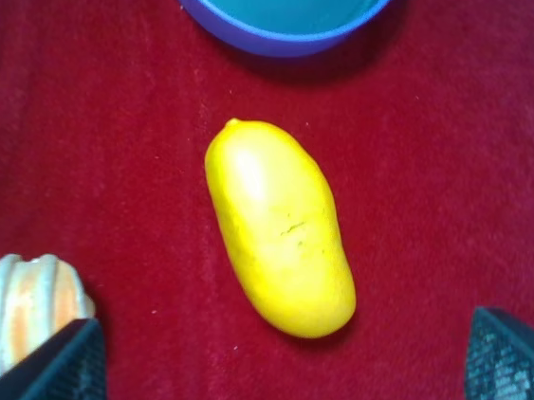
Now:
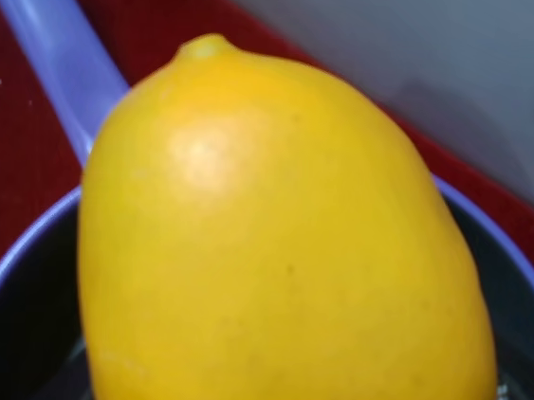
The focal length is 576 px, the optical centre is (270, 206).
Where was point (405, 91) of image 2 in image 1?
out of view
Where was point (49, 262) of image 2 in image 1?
out of view
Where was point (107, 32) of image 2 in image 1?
out of view
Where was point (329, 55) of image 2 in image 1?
out of view
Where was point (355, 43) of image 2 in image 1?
out of view
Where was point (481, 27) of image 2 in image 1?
out of view
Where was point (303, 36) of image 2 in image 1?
out of view
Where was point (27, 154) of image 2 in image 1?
out of view
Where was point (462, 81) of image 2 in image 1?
out of view
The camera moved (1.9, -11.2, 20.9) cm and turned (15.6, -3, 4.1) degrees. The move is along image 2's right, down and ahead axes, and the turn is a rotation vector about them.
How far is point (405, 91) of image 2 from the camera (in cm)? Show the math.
Same point in image 1: out of view, so can't triangulate
Estimated depth: about 19.8 cm
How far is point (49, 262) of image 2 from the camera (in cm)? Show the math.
Same point in image 1: out of view, so can't triangulate
Estimated depth: about 13.8 cm
